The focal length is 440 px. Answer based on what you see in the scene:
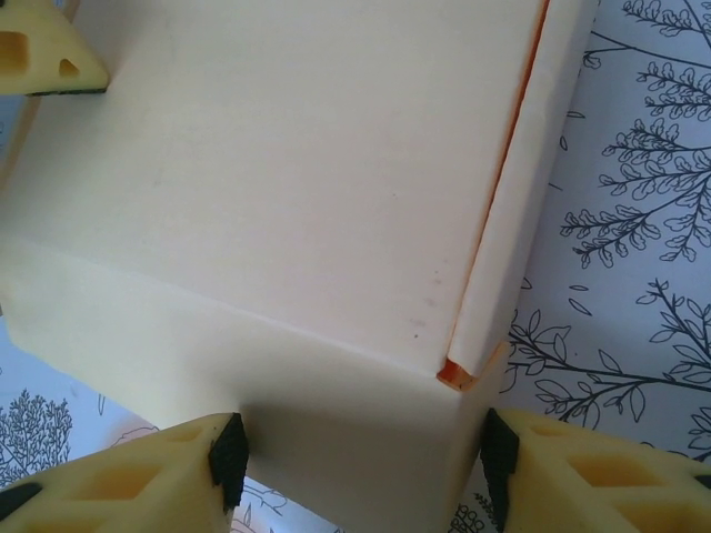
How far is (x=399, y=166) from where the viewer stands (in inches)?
3.40

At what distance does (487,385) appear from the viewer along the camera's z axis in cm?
8.7

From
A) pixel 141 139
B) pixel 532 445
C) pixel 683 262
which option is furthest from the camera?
pixel 141 139

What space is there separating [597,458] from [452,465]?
2.5 centimetres

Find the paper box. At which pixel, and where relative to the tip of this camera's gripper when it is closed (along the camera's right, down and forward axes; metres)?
(290, 167), offset (-0.016, -0.057, 0.002)

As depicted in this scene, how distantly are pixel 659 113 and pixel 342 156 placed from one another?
77mm

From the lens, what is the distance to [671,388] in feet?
0.295

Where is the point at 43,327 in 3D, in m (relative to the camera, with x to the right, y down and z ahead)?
(-0.099, 0.019, 0.135)

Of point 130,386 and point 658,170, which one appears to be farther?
point 130,386

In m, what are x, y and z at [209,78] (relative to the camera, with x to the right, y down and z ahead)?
(-0.038, -0.048, 0.109)

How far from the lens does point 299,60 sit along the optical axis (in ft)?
0.329

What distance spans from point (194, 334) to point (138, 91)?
70 mm

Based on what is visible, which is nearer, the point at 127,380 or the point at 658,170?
the point at 658,170

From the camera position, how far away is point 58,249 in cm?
11.9

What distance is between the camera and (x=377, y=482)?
0.290 feet

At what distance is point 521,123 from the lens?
0.262 feet

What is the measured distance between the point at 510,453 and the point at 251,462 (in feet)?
0.201

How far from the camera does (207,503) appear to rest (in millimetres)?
71
